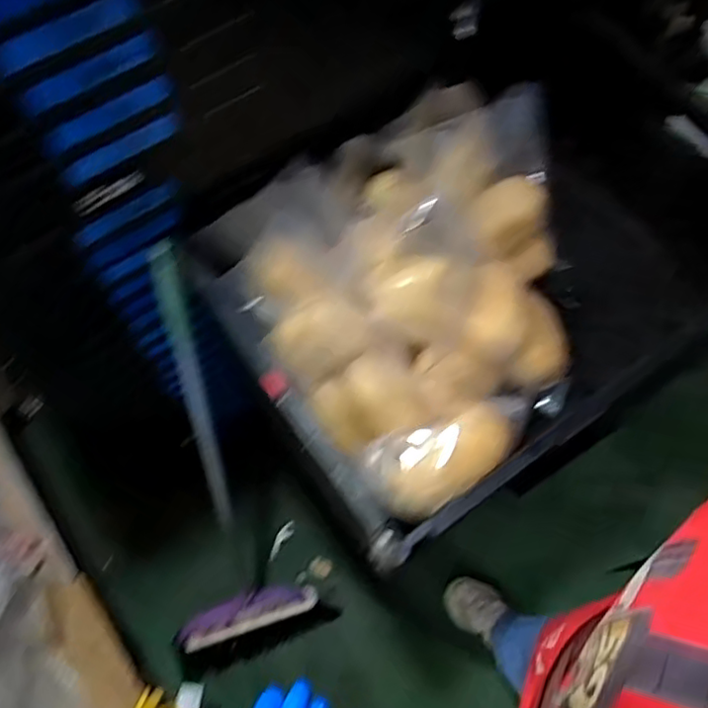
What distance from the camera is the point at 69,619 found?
1.006 meters

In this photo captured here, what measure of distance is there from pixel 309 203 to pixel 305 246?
45mm

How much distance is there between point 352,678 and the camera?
1194 mm

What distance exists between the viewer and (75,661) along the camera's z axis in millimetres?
983

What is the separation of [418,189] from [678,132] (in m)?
0.359

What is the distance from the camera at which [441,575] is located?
48.90 inches

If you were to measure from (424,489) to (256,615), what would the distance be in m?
0.647

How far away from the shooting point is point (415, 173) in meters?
0.711

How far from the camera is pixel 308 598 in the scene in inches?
46.85

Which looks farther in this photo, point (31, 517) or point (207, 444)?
point (31, 517)

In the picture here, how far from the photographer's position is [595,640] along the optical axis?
36.4 cm

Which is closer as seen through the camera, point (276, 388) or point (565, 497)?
point (276, 388)

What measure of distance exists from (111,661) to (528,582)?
0.749 metres

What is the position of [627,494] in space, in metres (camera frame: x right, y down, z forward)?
(0.531, 0.274, 1.260)

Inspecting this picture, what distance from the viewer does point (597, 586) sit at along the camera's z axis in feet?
4.048

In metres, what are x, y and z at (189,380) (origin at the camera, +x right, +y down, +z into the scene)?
(-0.205, 0.033, 0.809)

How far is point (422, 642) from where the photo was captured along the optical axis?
1191 mm

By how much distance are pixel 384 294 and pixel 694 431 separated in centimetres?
107.6

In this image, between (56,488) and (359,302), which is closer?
(359,302)

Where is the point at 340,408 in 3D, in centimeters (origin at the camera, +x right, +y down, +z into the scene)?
(-1.4, 5.9, 69.4)

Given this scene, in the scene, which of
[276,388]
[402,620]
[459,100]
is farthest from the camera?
[402,620]

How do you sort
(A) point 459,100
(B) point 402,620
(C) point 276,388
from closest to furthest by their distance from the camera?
(C) point 276,388 < (A) point 459,100 < (B) point 402,620

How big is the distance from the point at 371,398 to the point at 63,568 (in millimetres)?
711
